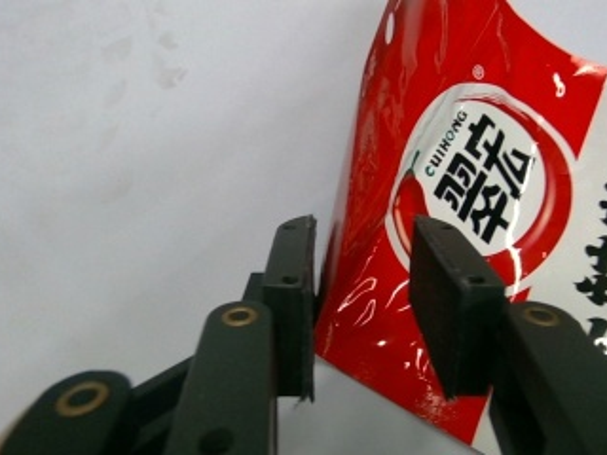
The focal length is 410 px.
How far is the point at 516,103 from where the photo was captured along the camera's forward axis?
0.483 ft

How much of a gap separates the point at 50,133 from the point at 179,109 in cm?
4.7

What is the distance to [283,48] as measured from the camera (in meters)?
0.170

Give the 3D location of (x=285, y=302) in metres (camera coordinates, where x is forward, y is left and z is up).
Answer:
(0.074, 0.003, -0.013)

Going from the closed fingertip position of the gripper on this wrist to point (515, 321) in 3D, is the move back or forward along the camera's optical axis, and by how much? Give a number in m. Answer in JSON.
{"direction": "back", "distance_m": 0.045}

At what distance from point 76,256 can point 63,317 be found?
0.063 feet

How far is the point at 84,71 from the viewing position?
0.167m

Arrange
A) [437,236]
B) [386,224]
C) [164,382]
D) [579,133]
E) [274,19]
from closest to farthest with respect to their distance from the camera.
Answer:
[164,382]
[437,236]
[386,224]
[579,133]
[274,19]

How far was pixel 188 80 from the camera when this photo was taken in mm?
163

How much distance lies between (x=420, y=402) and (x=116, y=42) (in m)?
0.178

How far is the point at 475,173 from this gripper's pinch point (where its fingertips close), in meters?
0.052

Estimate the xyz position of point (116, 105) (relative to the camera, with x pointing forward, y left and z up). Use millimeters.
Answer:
(158, 71, 47)

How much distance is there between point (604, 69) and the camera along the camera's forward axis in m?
0.153

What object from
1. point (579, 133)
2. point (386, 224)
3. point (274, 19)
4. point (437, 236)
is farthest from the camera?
point (274, 19)

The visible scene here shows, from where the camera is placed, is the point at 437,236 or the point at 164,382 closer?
the point at 164,382

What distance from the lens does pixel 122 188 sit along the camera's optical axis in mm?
141

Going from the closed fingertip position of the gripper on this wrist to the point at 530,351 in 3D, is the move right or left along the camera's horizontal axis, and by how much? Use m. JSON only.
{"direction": "right", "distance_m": 0.019}

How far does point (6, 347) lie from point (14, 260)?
0.027 m

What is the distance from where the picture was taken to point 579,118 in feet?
0.467

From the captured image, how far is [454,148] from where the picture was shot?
0.450 ft

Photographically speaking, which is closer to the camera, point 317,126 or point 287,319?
point 287,319

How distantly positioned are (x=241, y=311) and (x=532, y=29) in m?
0.169

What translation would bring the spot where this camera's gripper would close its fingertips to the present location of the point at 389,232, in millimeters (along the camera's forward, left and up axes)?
(0, -9, 5)

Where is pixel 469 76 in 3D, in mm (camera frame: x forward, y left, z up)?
(150, -62, 56)

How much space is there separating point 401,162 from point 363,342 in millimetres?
57

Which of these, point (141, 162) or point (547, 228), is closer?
point (547, 228)

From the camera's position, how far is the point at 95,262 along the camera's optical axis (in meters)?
0.129
